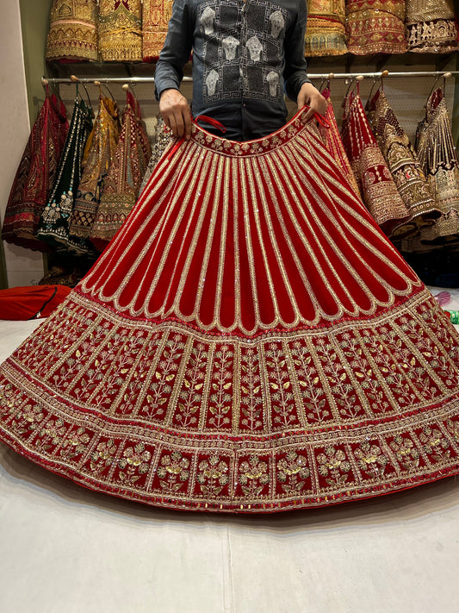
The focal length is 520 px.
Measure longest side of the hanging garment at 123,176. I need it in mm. 986
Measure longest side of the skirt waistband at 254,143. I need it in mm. 462
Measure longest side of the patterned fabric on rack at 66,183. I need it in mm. 953
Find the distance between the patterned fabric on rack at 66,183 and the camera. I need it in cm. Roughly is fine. 335
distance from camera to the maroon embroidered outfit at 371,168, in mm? 3299
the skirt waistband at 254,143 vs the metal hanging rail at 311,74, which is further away metal hanging rail
